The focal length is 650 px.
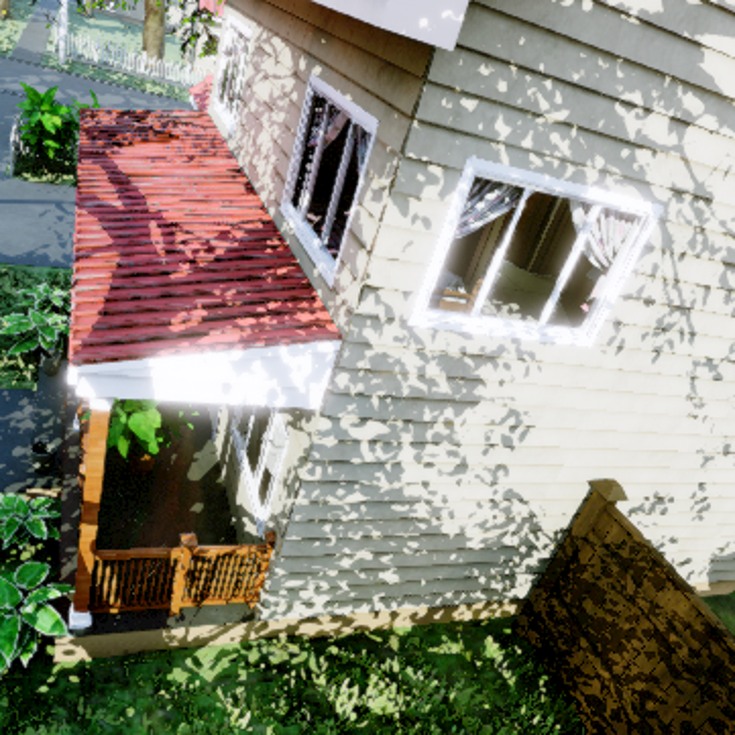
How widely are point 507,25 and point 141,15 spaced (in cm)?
5834

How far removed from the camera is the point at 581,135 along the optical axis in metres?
5.07

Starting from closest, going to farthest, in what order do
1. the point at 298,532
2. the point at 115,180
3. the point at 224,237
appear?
1. the point at 298,532
2. the point at 224,237
3. the point at 115,180

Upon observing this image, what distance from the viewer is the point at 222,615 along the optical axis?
269 inches

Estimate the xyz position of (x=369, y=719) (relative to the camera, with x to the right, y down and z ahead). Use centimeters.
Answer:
(2, 368, 659)

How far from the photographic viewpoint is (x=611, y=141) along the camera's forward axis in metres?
5.19

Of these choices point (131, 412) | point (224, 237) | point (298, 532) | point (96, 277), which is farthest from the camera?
point (131, 412)

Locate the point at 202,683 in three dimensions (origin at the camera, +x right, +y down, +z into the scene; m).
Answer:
(-1.69, 3.25, 6.49)

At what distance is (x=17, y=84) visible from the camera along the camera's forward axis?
26.6 metres

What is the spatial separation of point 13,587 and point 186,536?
1739mm

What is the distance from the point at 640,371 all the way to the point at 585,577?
2.51 metres

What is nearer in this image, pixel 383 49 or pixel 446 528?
pixel 383 49

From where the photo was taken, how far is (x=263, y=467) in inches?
286

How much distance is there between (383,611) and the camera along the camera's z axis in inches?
299

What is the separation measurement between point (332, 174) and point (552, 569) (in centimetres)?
559

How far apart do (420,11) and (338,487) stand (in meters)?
4.01

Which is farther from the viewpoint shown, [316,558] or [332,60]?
[316,558]

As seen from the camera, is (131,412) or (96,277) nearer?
(96,277)

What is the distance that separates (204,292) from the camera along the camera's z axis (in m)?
5.76

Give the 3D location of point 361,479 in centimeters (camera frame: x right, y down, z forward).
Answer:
(-6, 110, 625)

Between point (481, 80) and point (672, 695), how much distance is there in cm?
591

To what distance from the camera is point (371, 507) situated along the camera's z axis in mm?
6526

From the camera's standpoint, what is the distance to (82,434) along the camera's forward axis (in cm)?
764
